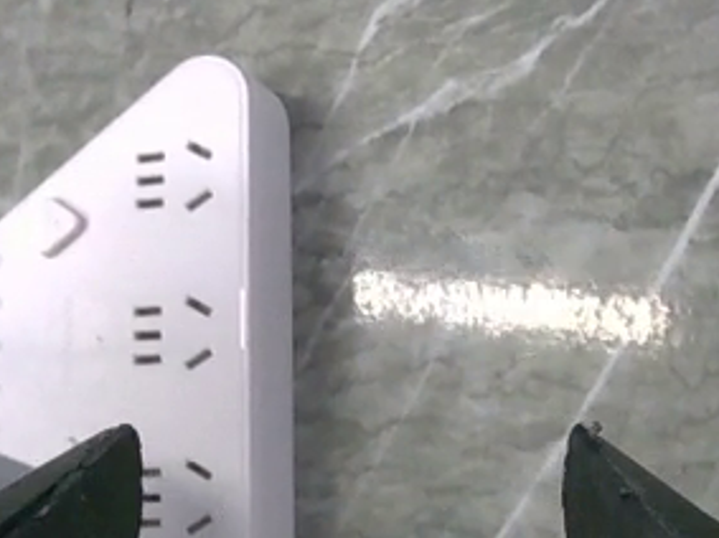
From where the picture was taken, the spot at pixel (x=519, y=445) is about 24.5 cm away.
The camera sees the spot at pixel (x=270, y=371) at a depth of 26.1 cm.
In this image, the depth of the spot at pixel (x=453, y=1) is roughly 27.5 cm.
